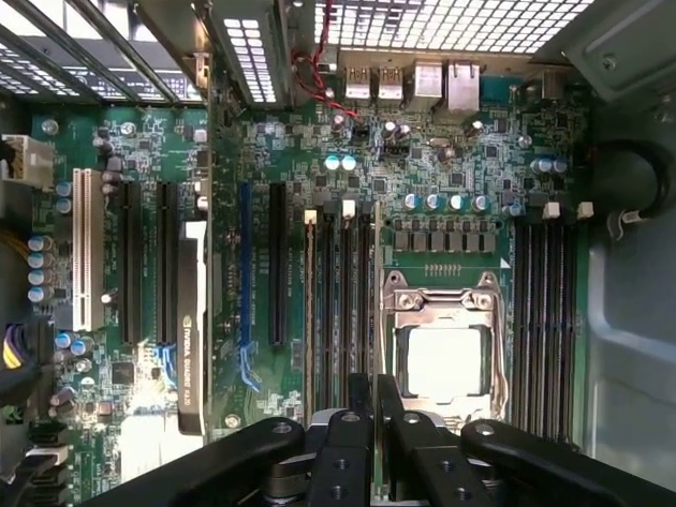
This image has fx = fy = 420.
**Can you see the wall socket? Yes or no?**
No

**For this image, is the CPU socket less than 130 mm away from the camera? Yes or no? If something is missing from the image, reply missing.**
No

**Answer this for the image: point x=547, y=133 closer to the camera than point x=18, y=166? Yes or no?**
No

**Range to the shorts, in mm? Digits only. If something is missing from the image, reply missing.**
missing

**Depth reading at point x=41, y=364, in mm? Digits only.**
221

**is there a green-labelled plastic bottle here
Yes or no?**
No

